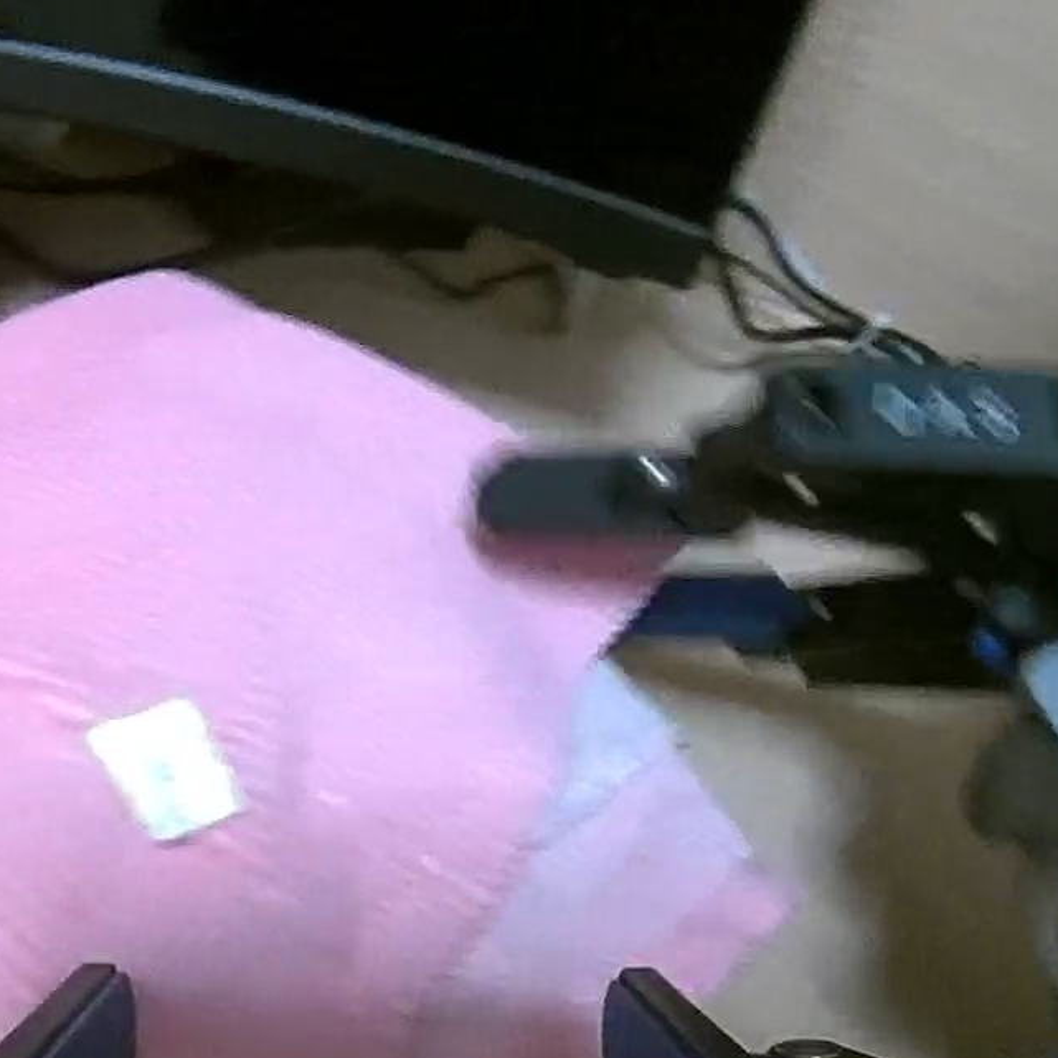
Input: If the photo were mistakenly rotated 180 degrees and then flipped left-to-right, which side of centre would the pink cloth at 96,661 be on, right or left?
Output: left
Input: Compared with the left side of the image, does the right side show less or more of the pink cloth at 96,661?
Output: less
